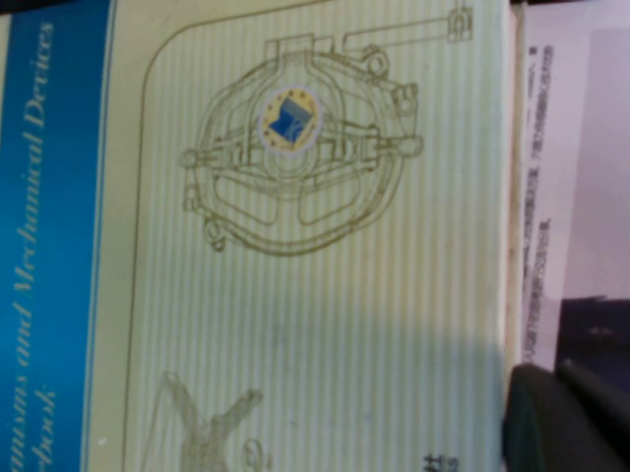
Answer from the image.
Of point (376, 345) and point (568, 117), the more distant from the viewpoint is point (568, 117).
Of the white-pink cover at (571, 148) and point (407, 273), the more distant from the viewpoint is the white-pink cover at (571, 148).
Of point (478, 96) and point (604, 137), the more distant from the viewpoint is point (604, 137).
Point (546, 250) has a depth from the camera of 16.2 centimetres.
